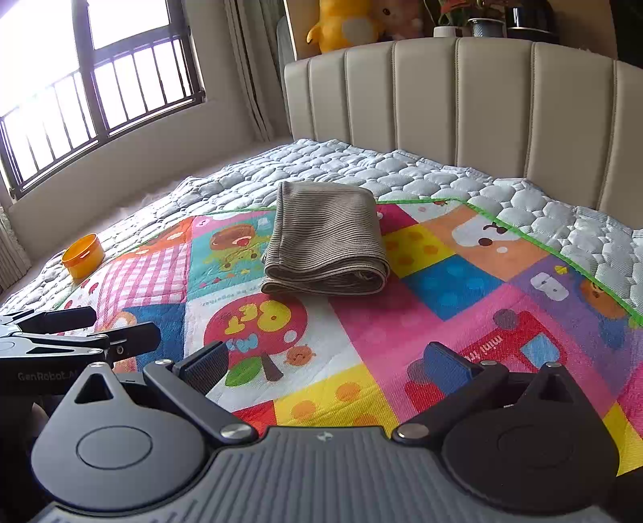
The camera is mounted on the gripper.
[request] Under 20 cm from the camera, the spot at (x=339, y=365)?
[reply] nope
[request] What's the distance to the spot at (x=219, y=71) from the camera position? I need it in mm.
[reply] The distance between the lens and the spot at (x=219, y=71) is 1475 mm.
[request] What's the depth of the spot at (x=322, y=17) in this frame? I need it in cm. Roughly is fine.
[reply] The spot at (x=322, y=17) appears at a camera distance of 88 cm.
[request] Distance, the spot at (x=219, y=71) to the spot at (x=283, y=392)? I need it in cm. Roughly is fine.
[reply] Taking depth into account, the spot at (x=219, y=71) and the spot at (x=283, y=392) are 192 cm apart.
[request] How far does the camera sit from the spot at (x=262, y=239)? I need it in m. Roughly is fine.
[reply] Along the camera's viewing axis, the spot at (x=262, y=239) is 0.52 m out.
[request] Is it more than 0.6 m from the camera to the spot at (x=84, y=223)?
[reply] yep
